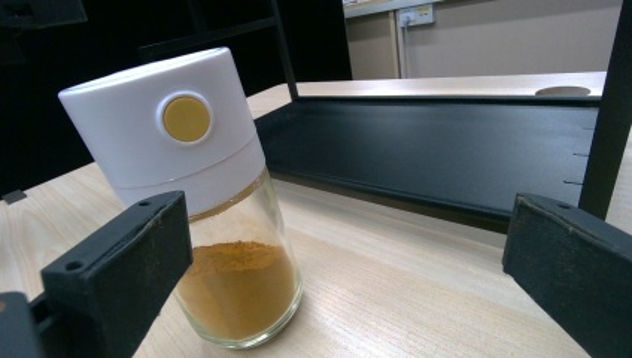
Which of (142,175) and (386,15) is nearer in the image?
(142,175)

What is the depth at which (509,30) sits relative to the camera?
1.273 meters

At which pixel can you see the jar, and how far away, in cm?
(197, 202), 7.4 cm

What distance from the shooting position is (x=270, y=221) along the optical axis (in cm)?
9.3

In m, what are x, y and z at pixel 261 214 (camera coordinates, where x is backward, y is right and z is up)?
(-0.088, -0.015, -0.010)

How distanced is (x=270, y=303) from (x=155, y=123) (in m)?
0.061

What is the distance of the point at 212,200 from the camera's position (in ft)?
0.250

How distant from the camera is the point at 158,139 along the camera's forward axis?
6.5cm

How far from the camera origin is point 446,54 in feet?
4.661

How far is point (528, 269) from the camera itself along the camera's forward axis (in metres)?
0.060

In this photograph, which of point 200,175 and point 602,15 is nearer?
point 200,175

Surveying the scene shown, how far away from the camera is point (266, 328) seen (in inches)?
3.88

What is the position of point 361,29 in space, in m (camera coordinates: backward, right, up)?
(-1.545, 0.219, 0.716)

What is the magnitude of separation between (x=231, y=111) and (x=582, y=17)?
61.89 inches

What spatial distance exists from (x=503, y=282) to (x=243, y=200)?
0.091 meters

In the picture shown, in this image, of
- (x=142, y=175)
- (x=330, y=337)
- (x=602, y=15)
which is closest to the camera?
(x=142, y=175)

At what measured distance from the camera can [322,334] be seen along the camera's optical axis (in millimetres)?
104
